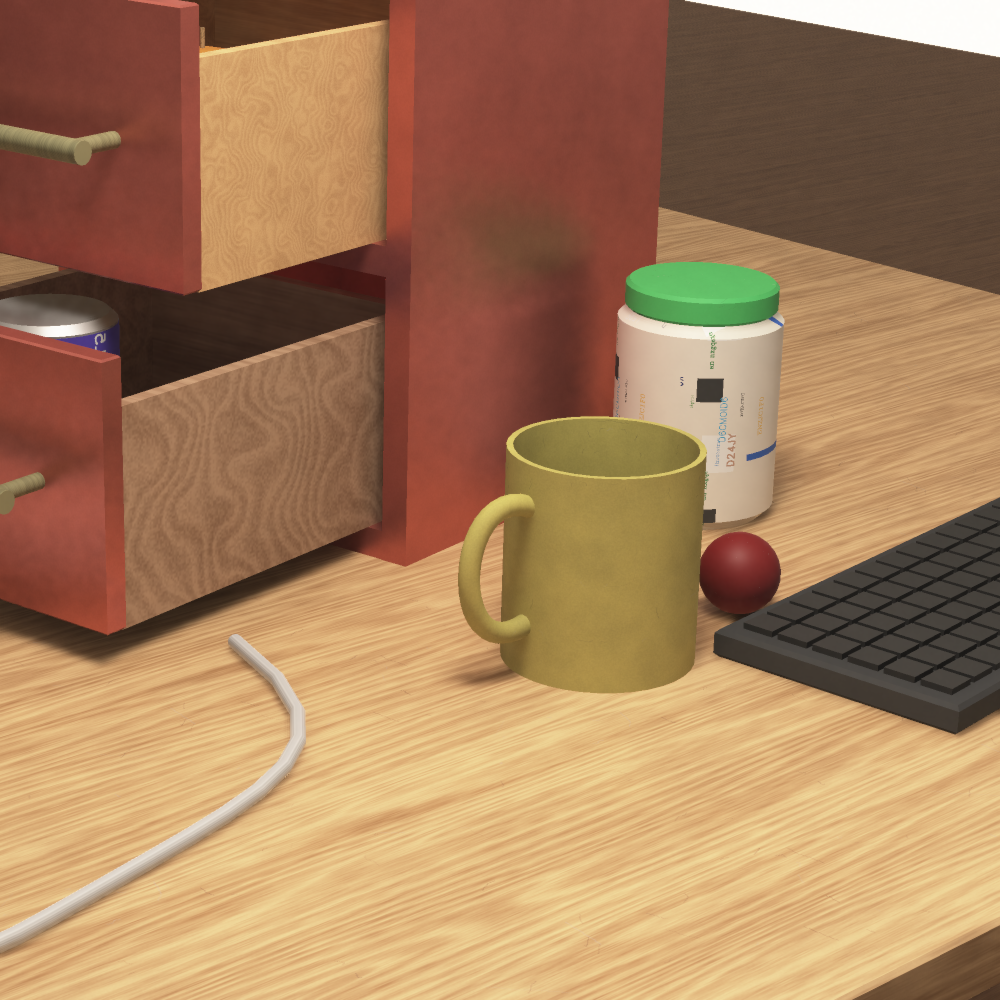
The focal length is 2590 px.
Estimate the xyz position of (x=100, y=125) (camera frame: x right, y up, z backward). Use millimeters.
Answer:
(-179, 167, -1159)

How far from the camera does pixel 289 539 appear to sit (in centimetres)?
126.1

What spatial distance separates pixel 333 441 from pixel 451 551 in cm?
9.5

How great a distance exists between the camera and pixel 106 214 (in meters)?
1.171

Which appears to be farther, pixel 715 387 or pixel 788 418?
pixel 788 418

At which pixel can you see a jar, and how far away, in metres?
(707, 373), 1.332 metres

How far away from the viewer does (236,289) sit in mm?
1373

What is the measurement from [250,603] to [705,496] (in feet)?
0.839

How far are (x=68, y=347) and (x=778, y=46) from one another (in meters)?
5.572

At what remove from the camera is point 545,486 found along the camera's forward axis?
113.8 cm

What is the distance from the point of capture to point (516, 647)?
117.6 cm

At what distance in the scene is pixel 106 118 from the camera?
3.793 ft

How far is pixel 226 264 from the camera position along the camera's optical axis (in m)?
1.178

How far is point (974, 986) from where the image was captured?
3.186 ft

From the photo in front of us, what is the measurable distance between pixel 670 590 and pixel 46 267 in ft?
2.697

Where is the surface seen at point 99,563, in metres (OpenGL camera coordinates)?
(-0.178, -0.028, -1.155)

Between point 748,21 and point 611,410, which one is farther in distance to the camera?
point 748,21

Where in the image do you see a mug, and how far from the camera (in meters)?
[594, 554], 1.139 meters

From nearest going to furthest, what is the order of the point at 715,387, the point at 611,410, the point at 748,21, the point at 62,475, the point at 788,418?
the point at 62,475 < the point at 715,387 < the point at 611,410 < the point at 788,418 < the point at 748,21
